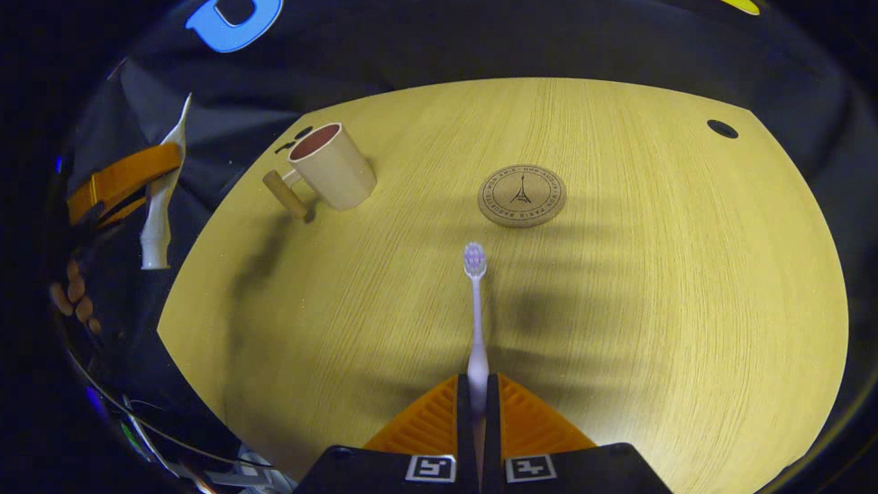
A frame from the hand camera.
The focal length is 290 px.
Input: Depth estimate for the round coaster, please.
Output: The round coaster has a depth from the camera of 27.6 cm.
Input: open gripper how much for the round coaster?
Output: The width of the round coaster is 8.5 cm.
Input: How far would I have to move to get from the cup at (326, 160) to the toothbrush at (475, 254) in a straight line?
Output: The actual distance between the cup at (326, 160) and the toothbrush at (475, 254) is close to 20.3 cm.
